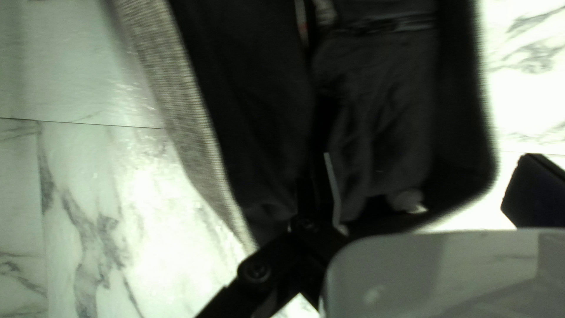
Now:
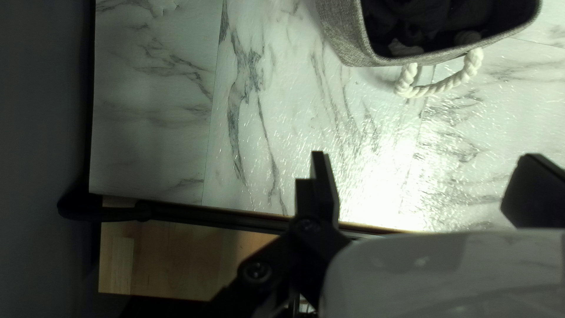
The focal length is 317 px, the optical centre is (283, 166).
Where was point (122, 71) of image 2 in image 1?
out of view
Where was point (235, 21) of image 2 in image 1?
[65, 179]
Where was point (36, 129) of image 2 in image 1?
out of view
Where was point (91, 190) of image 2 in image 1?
out of view
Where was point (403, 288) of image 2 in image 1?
on the gripper
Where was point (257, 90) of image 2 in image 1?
[120, 267]
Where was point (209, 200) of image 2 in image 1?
out of view
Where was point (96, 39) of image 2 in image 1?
out of view
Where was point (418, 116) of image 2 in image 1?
hidden
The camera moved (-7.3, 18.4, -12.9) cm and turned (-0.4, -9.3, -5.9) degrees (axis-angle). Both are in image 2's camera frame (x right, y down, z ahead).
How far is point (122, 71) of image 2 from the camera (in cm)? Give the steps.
Match in image 1: out of view, so can't triangulate
Depth by eye: about 42.1 cm
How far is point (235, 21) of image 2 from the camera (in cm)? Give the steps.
Match in image 1: (65, 179)
Lens distortion: small
With the camera's turn undone = (65, 179) rotated by (0.4, 9.3, 5.9) degrees = (134, 158)
Disparity in y = 158 - 21 = 137 px
Pixels from centre = 158 - 166 = -8 px
Depth = (focal length * move down - pixels from centre * move ahead) / disparity = (317 * 18.4 - (-8) * (-12.9)) / 137 = (5832.8 - 103.2) / 137 = 5729.6 / 137 = 41.8 cm
